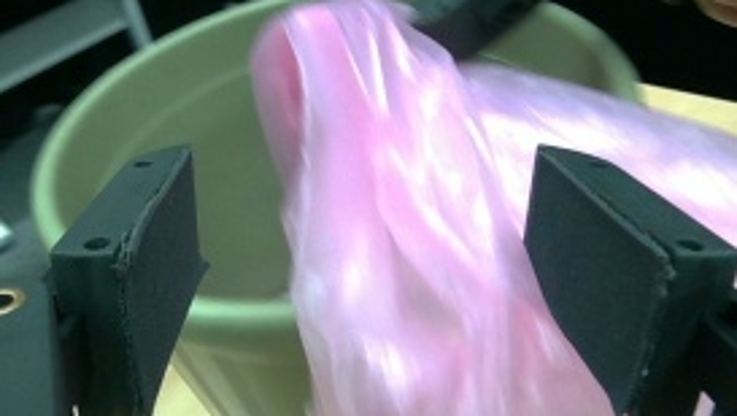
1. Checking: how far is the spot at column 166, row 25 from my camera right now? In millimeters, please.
2142 mm
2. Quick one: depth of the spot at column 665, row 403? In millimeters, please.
81 mm
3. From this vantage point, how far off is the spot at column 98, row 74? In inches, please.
83.9 in
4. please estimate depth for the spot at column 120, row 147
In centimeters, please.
25.3 cm
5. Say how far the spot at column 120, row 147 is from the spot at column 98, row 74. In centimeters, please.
214.8 cm
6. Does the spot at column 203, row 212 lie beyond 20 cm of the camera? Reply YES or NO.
YES
